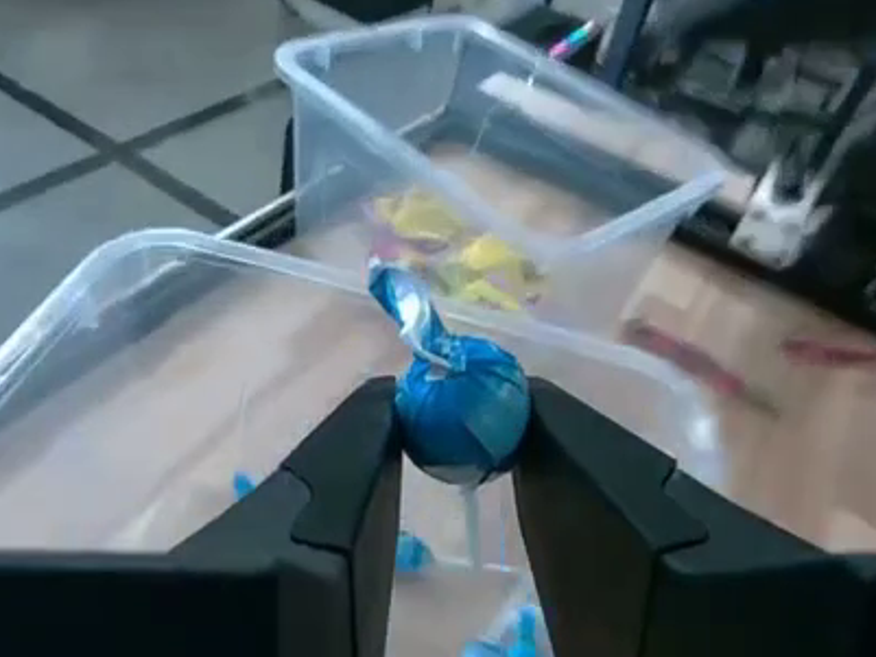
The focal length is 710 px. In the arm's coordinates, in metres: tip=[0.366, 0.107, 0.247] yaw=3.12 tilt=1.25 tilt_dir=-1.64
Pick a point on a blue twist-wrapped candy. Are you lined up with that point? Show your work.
Blue twist-wrapped candy: at (459, 411)
Spot straight below the gripper: (466, 412)
Offset right in the picture: about -0.004 m
Offset up in the picture: about -0.012 m
Picture right, in the arm's axes = (cos(yaw), sin(yaw)) = (cos(3.12), sin(3.12)) = (-1.000, 0.022)
Picture up, in the arm's axes = (-sin(yaw), cos(yaw)) = (-0.022, -1.000)
Move = offset right * picture right + offset up * picture up = -0.004 * (-1.000, 0.022) + (-0.012) * (-0.022, -1.000) = (0.004, 0.012) m
New position = tip + move = (0.366, 0.107) + (0.004, 0.012) = (0.370, 0.119) m
Distance to move = sqrt(0.004^2 + 0.012^2) = 0.013 m
Lined up (within 0.02 m)? 0.013 < 0.02, so yes
